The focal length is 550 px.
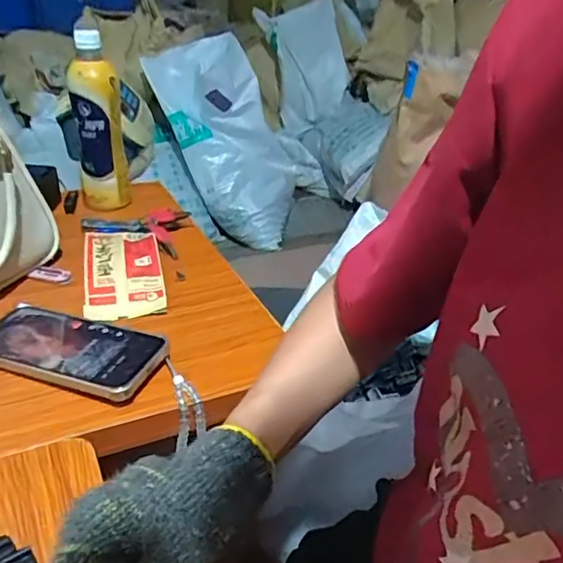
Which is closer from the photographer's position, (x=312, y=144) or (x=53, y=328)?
(x=53, y=328)

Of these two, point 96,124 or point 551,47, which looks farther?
point 96,124

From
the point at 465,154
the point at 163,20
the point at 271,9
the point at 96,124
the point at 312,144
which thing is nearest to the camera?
the point at 465,154

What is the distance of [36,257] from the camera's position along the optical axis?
591 mm

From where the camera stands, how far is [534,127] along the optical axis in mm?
210

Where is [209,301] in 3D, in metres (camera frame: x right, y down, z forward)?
(-0.077, 0.022, 0.581)

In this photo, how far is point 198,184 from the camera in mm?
1805

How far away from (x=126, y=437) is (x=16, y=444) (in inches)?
3.17

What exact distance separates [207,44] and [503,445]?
6.017ft

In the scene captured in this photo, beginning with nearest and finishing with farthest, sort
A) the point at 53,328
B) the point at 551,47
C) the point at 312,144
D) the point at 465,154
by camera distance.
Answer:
the point at 551,47 → the point at 465,154 → the point at 53,328 → the point at 312,144

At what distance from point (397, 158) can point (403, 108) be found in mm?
128

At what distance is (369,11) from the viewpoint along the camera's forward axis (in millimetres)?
2569

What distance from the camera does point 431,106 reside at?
1441mm

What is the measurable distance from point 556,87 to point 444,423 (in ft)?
0.530

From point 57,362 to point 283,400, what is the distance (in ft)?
0.761

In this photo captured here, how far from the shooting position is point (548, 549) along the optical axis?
196 mm

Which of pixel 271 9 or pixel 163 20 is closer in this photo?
pixel 163 20

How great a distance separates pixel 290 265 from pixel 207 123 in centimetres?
51.6

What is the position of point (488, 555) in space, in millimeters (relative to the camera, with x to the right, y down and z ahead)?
(82, 109, 215)

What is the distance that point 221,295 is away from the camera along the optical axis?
0.595 metres

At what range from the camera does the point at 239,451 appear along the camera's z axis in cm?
27.6

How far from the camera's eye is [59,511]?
34.6 cm

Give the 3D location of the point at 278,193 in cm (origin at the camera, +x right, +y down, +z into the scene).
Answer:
(-1.4, -31.2, 199.4)
